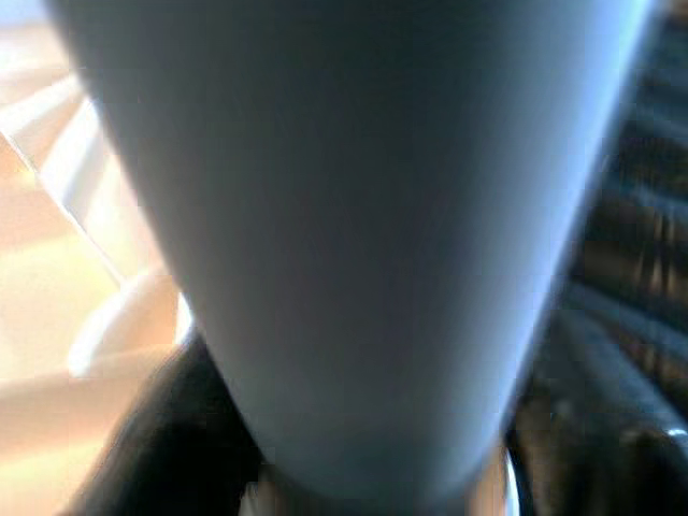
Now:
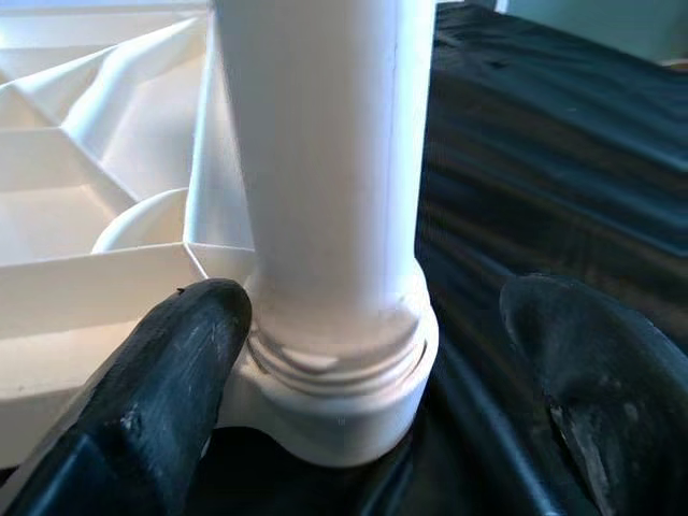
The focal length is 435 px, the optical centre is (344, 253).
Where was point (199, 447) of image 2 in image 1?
on the gripper
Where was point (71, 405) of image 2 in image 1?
on the gripper
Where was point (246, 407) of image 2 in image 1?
out of view
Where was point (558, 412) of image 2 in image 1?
on the gripper
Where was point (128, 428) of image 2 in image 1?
on the gripper
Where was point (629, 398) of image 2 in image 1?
on the gripper
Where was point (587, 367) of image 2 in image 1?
on the gripper
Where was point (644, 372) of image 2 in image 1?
on the gripper
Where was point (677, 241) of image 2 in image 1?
out of view
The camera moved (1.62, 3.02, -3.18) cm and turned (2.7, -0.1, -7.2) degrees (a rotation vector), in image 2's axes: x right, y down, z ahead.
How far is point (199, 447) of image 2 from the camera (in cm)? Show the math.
In image 1: it moves with the camera, so can't triangulate
Depth by eye ≈ 7.5 cm
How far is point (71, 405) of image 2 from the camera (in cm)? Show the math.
In image 1: it moves with the camera, so can't triangulate
Depth by eye ≈ 5.9 cm
